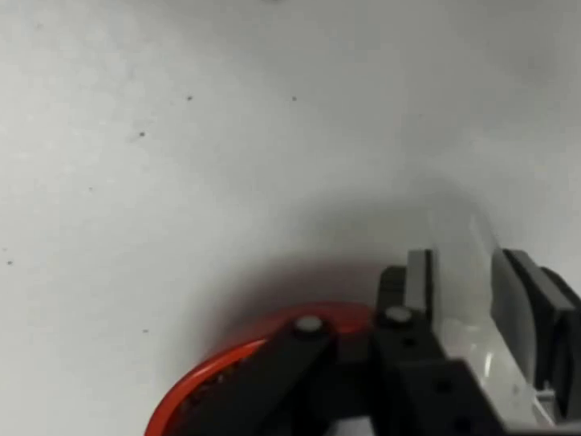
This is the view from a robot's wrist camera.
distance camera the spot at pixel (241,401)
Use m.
0.099 meters

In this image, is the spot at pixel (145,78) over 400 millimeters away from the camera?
No

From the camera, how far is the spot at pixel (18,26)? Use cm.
22.0 centimeters

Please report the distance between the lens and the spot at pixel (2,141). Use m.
0.242 meters

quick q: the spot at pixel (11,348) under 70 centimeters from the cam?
Yes

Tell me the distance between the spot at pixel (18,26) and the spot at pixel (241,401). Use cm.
17.8 centimeters

